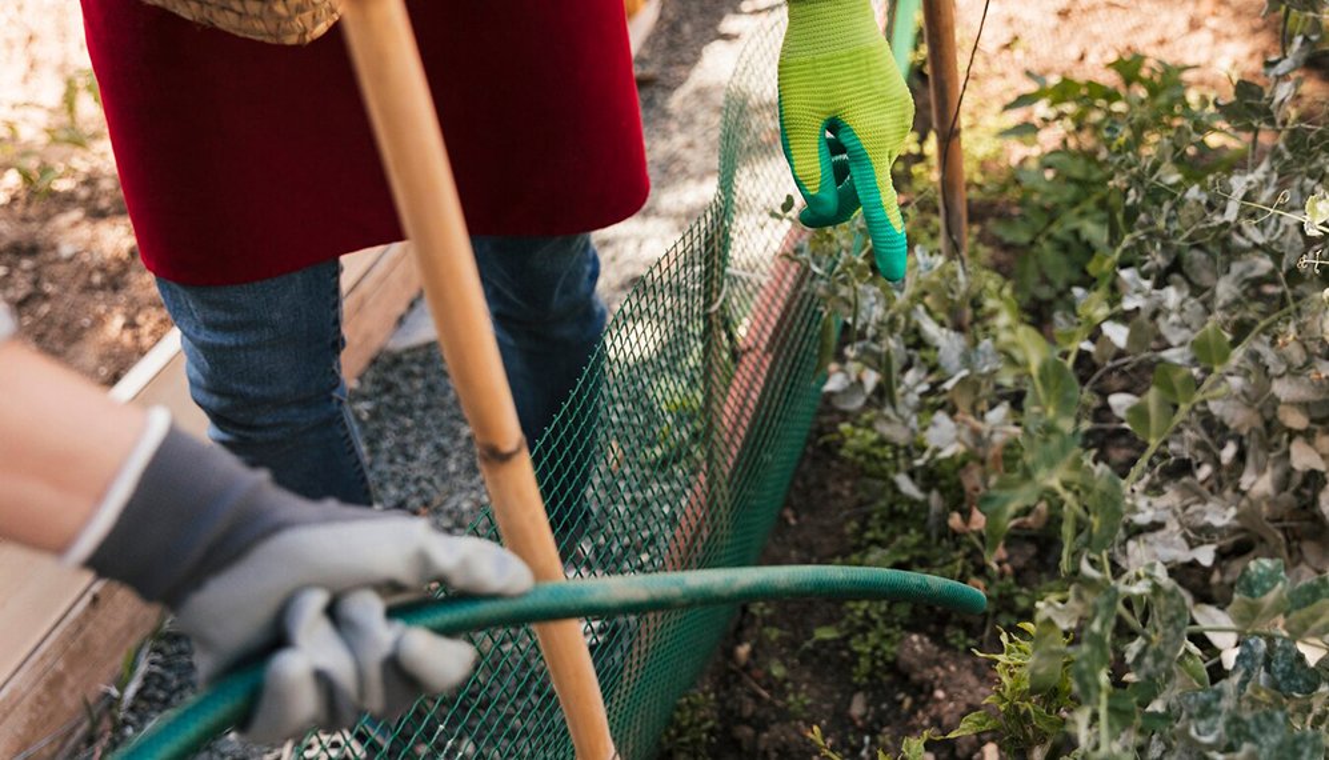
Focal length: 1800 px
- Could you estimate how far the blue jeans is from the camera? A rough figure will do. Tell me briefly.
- 143cm, roughly.
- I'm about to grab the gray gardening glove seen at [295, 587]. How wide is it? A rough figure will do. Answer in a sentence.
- I'd say 12cm.
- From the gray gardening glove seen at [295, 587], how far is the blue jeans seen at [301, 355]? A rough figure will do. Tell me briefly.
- Close to 56cm.
